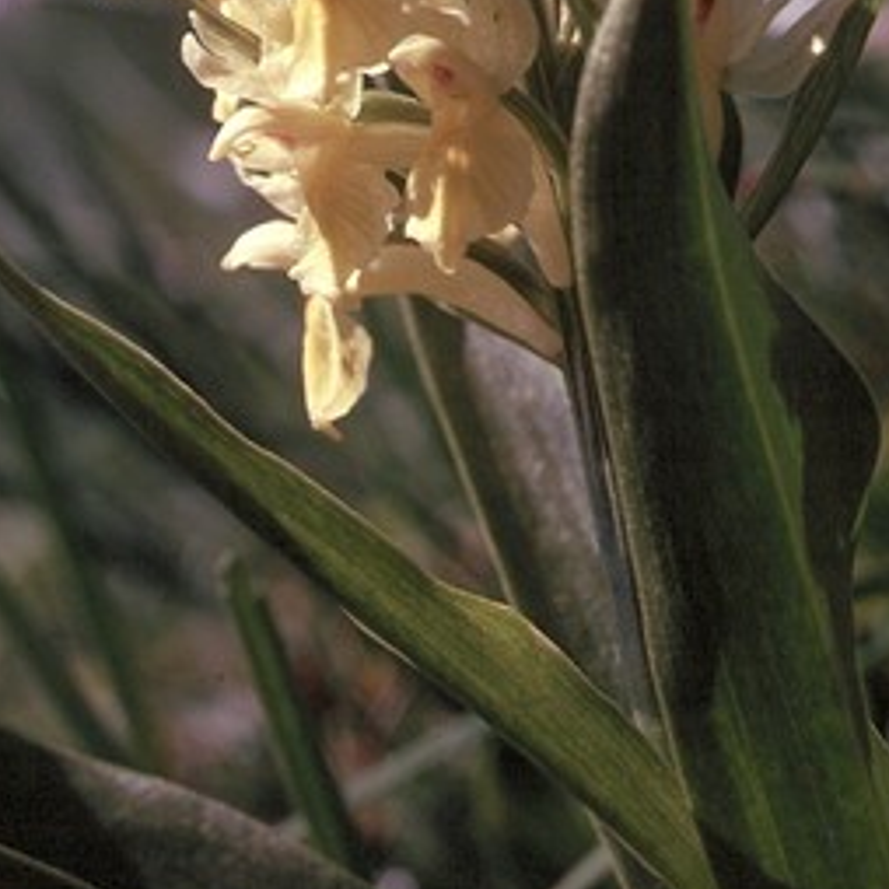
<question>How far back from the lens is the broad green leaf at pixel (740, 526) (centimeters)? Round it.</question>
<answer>roughly 20 cm</answer>
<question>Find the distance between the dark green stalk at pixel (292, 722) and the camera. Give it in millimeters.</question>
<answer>roughly 251 mm</answer>
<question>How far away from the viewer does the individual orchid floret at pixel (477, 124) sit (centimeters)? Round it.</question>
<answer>roughly 21 cm</answer>
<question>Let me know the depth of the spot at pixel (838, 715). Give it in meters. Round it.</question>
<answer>roughly 0.21 m</answer>
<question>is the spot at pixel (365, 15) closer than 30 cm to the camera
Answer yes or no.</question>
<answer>yes</answer>
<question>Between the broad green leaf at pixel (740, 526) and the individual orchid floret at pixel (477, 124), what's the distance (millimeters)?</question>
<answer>roughly 29 mm</answer>
